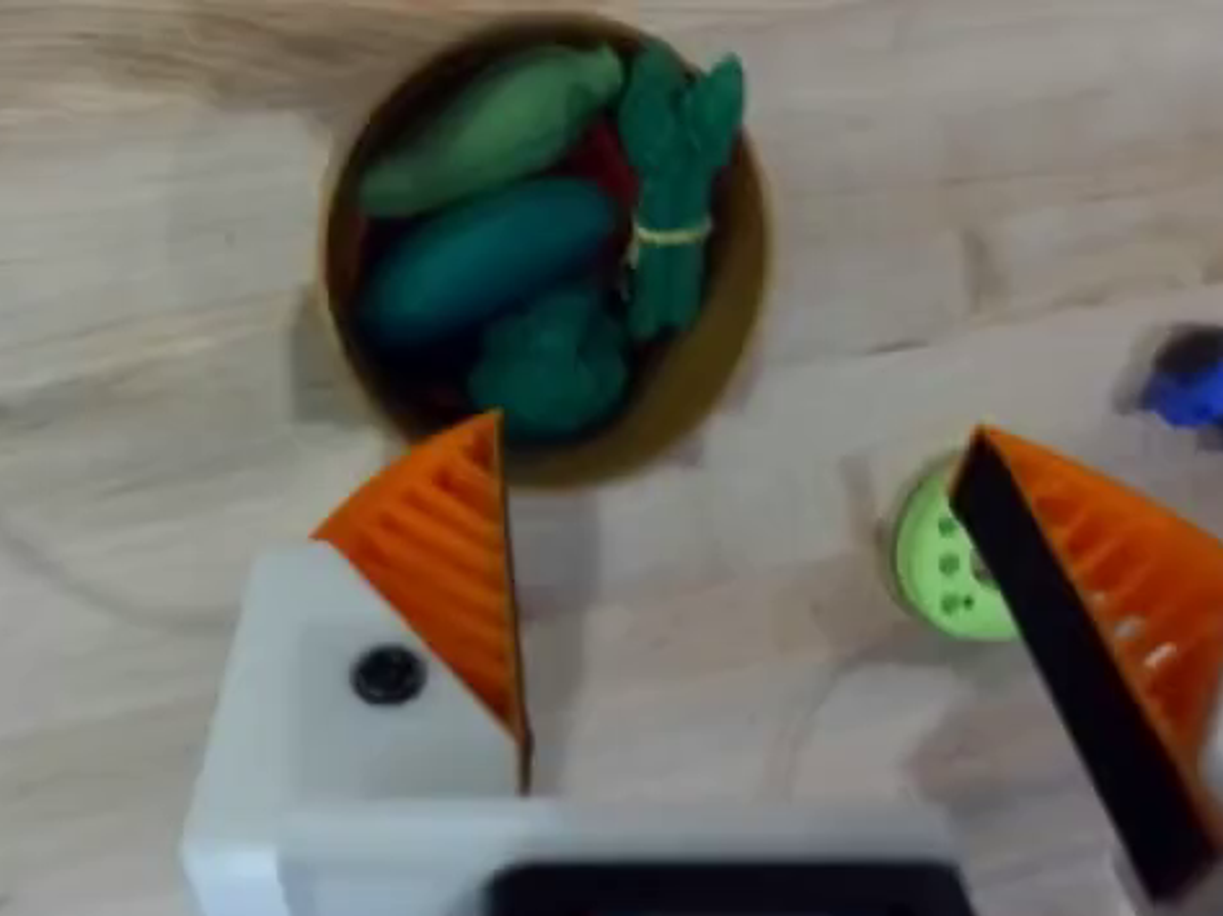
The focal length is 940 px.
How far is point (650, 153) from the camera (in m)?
0.294
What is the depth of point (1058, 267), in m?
0.421
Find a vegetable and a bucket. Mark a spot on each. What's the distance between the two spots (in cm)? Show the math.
Vegetable: at (492, 254), depth: about 29.8 cm
Bucket: at (544, 247), depth: about 30.1 cm
Gap in the image plane: about 1.7 cm
Depth gap = 30.1 - 29.8 = 0.3 cm
Total distance = sqrt(gap in the image plane^2 + depth gap^2) = sqrt(1.7^2 + 0.3^2) = 1.7 cm
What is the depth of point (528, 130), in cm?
29.0
